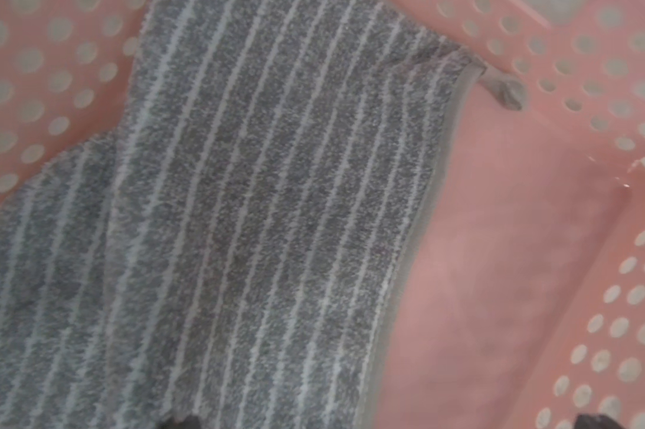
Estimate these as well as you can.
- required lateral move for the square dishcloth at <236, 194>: left
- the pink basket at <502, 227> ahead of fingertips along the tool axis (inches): 3.8
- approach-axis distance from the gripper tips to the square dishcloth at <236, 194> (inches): 3.6
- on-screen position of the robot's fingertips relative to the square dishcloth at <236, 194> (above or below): below
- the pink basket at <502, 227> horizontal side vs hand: right
